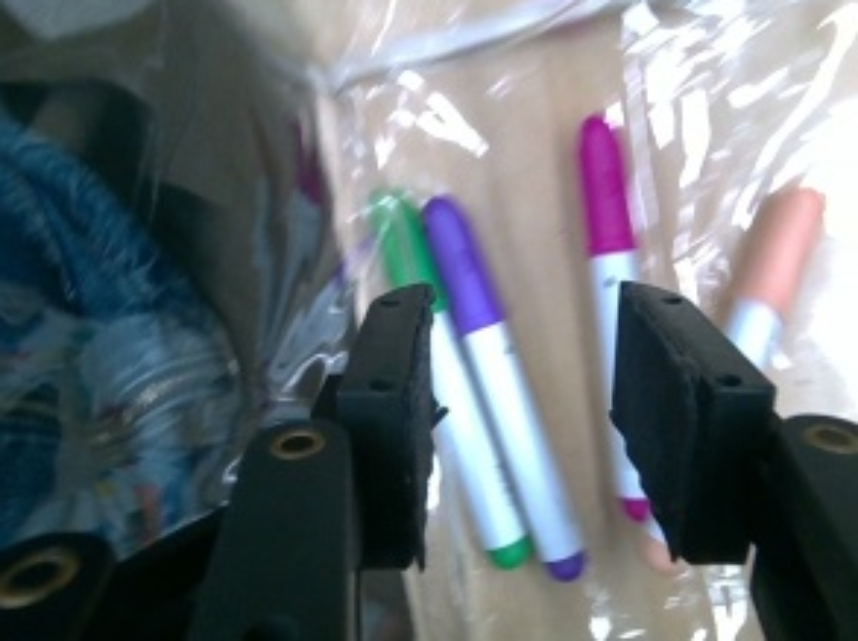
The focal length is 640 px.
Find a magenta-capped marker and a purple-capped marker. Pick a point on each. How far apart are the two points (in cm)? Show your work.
Magenta-capped marker: pixel (607, 218), depth: about 20.8 cm
Purple-capped marker: pixel (455, 253), depth: about 21.3 cm
Gap across the image: about 5.1 cm
Depth gap = 21.3 - 20.8 = 0.5 cm
Distance = sqrt(gap across the image^2 + depth gap^2) = sqrt(5.1^2 + 0.5^2) = 5.1 cm
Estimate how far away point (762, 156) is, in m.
0.220
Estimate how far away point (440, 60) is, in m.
0.226
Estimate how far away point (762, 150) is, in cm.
22.0
